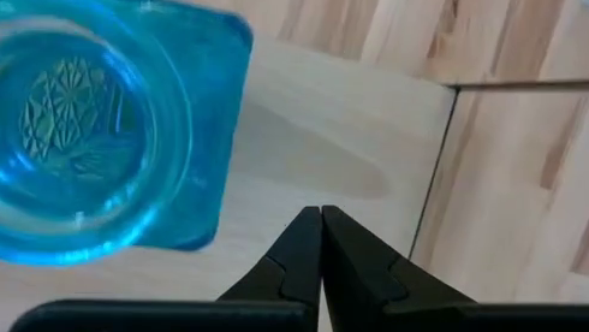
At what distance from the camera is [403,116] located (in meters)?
0.214

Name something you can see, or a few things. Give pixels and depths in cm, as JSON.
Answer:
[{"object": "pale-wood shelf", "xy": [310, 148], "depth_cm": 20.6}]

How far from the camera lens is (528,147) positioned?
28.8 cm

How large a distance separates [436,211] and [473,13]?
13.8 centimetres

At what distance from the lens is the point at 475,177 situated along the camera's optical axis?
0.283m

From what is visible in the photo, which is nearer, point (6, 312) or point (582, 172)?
point (6, 312)

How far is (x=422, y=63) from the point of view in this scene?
0.260m

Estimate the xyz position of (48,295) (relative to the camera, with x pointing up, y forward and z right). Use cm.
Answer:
(-6.4, 19.0, -12.2)

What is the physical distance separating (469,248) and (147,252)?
0.227 metres

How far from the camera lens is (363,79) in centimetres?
20.6

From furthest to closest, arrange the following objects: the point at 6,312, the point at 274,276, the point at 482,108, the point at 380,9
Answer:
the point at 482,108 → the point at 380,9 → the point at 6,312 → the point at 274,276

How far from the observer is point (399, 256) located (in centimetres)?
7.4

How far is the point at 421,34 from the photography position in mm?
256

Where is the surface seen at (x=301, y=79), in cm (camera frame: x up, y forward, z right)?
(4.4, 19.9, 0.3)

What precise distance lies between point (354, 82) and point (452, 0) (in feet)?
0.368

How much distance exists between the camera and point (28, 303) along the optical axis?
7.44 inches

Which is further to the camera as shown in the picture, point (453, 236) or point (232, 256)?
point (453, 236)

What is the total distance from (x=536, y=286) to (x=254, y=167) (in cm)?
25.8
